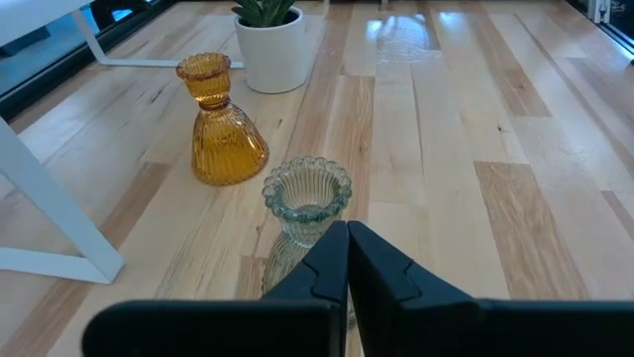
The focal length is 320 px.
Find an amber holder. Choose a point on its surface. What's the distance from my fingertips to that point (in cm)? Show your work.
Where the fingertips would meet: at (348, 238), depth ≈ 11.0 cm
Amber holder: at (220, 140), depth ≈ 26.7 cm
Ahead = object depth - fingertip depth = 26.7 - 11.0 = 15.7 cm
Right of the fingertips ≈ -9.2 cm
Down from the fingertips ≈ -5.4 cm
Distance = √(ahead² + right² + down²) = √(15.7² + (-9.2)² + (-5.4)²) = 19.0 cm
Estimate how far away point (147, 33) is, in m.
0.548
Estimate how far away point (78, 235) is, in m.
0.182
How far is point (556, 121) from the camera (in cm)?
32.3
